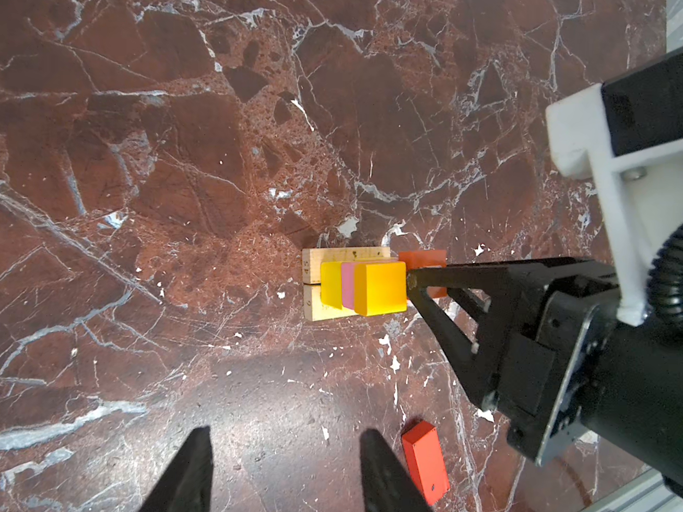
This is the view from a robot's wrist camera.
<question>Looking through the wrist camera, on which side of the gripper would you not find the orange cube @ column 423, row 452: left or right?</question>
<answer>left</answer>
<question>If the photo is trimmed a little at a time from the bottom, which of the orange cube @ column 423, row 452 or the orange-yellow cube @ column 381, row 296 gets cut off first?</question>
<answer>the orange cube</answer>
